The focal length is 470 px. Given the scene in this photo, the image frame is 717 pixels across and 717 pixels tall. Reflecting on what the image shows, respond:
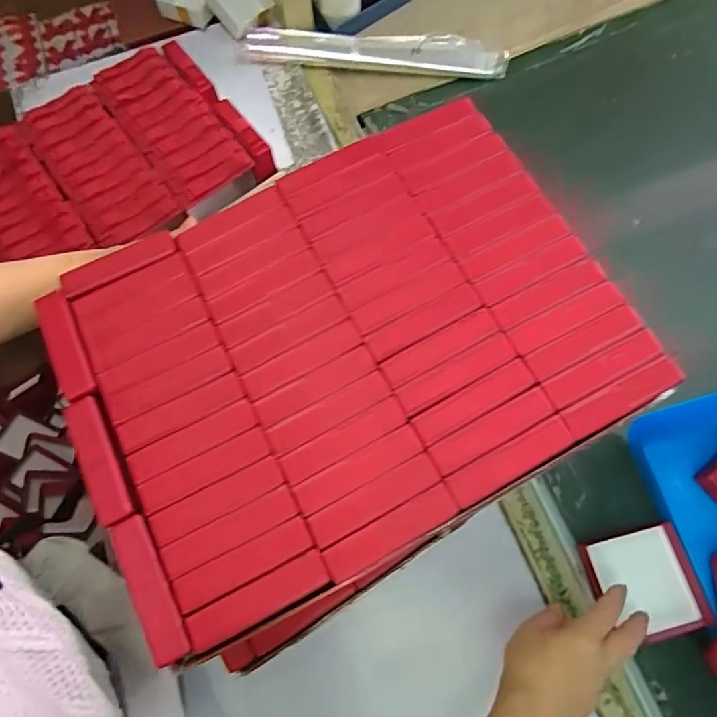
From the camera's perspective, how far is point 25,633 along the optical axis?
0.787ft

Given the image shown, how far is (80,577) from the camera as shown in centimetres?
40.0

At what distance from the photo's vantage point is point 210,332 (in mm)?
348

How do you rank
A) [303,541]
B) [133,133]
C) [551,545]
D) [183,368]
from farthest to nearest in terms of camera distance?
[133,133], [551,545], [183,368], [303,541]

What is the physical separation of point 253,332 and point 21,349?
957 mm

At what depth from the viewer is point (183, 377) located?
1.112 feet

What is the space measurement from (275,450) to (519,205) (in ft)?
0.878

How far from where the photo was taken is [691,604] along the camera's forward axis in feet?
1.460

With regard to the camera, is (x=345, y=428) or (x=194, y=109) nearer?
(x=345, y=428)

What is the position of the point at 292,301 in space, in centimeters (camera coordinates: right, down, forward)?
(-5.0, -4.3, 35.6)

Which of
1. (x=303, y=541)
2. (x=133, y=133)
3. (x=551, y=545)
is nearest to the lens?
(x=303, y=541)

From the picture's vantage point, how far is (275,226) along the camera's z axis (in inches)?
14.76

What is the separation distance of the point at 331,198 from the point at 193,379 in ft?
0.591

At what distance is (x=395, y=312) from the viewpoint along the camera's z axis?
0.348m

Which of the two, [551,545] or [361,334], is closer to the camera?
[361,334]

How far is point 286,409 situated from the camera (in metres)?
0.330

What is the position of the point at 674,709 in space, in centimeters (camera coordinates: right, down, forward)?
(28.7, 31.9, 42.6)

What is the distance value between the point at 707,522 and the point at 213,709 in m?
0.494

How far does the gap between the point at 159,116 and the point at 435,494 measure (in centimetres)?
50.9

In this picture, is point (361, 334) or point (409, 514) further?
point (361, 334)

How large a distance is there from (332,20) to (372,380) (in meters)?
0.623

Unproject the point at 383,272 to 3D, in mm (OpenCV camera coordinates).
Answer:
(19, -65, 357)

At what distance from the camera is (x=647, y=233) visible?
59.0 centimetres
